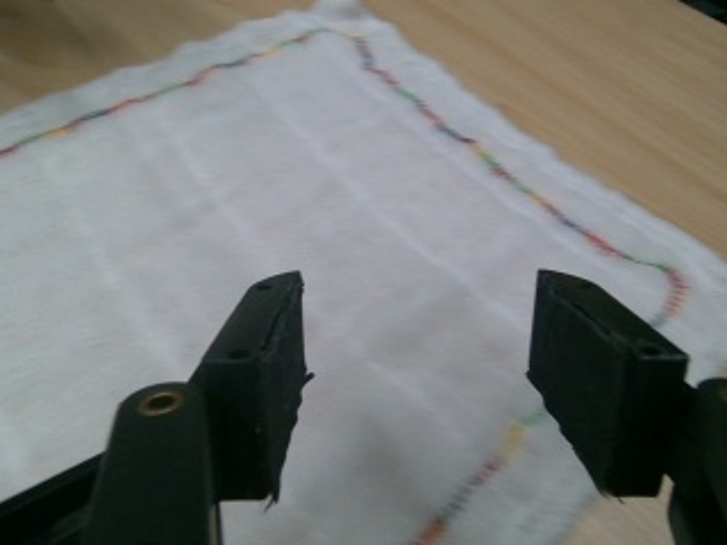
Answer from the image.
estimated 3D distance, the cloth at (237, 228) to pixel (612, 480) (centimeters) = 16.1
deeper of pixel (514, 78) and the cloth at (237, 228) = pixel (514, 78)
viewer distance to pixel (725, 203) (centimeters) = 22.3
